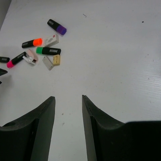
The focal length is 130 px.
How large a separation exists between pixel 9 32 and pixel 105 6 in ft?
1.569

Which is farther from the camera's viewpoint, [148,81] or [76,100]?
[76,100]

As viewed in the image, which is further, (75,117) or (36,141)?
(75,117)

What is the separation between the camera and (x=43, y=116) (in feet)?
0.293

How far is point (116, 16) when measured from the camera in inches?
15.18

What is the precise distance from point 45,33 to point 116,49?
11.38 inches

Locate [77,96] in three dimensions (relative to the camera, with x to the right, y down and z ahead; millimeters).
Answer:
(-8, 46, 376)

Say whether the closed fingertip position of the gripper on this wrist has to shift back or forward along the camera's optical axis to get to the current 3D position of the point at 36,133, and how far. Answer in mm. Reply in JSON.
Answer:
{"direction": "back", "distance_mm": 74}

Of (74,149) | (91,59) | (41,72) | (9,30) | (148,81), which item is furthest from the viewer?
(9,30)

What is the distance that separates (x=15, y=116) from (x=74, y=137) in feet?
0.810

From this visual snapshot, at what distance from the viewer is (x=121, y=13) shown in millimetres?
380

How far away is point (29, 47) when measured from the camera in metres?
0.521

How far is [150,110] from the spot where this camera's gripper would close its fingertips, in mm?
221

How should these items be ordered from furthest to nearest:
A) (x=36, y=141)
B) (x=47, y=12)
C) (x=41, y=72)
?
1. (x=47, y=12)
2. (x=41, y=72)
3. (x=36, y=141)

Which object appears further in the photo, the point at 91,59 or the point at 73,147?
the point at 91,59

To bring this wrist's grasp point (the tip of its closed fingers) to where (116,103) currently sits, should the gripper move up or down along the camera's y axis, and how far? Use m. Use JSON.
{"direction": "down", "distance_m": 0.034}

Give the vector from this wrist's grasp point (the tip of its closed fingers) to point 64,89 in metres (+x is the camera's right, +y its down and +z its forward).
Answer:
(-0.035, 0.009, 0.252)

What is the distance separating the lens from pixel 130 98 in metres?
0.314

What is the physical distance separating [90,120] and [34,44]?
18.96 inches

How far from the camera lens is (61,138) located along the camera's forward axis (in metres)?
0.365

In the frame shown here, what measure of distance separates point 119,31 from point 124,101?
190mm

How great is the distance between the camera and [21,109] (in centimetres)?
46.1

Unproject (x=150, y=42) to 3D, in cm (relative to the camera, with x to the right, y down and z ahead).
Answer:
(16.8, -9.2, 32.7)

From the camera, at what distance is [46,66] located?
46.0 centimetres

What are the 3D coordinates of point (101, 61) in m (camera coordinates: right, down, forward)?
(0.057, -0.051, 0.371)

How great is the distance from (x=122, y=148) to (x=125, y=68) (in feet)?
1.046

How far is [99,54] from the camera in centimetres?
38.0
